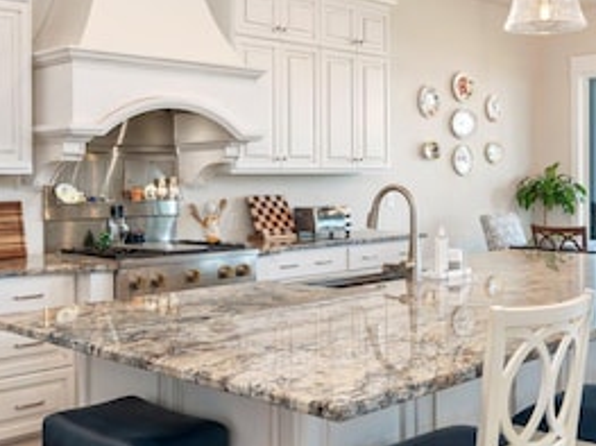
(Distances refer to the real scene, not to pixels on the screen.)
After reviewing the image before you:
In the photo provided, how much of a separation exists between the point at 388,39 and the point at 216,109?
1.97m

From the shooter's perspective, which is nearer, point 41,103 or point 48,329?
point 48,329

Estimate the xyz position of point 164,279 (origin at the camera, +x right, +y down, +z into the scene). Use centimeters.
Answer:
(-68, 28, 445)

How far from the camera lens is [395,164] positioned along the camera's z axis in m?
6.83

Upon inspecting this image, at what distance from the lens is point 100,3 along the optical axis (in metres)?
4.38

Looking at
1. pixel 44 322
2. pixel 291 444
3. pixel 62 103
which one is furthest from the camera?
pixel 62 103

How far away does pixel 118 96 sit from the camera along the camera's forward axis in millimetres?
4361

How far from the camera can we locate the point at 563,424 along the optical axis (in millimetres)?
2120

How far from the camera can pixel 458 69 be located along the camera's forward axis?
7.34 m

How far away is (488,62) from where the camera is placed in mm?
7643

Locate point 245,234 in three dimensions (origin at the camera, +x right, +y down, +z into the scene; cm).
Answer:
(-34, 7, 579)

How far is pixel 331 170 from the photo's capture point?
594 cm

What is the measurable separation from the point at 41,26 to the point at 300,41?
5.53 feet

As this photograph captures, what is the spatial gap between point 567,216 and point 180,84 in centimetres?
469

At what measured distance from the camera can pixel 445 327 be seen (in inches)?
97.0

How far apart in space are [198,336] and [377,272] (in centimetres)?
351

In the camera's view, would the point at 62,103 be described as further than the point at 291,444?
Yes

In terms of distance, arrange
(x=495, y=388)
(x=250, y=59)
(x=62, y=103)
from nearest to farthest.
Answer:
(x=495, y=388) < (x=62, y=103) < (x=250, y=59)

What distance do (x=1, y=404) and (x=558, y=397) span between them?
8.18 feet

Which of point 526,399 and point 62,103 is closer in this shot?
point 526,399

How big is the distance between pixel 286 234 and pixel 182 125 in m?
1.09

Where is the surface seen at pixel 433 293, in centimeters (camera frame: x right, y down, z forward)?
(49, 25, 310)

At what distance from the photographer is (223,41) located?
16.0ft
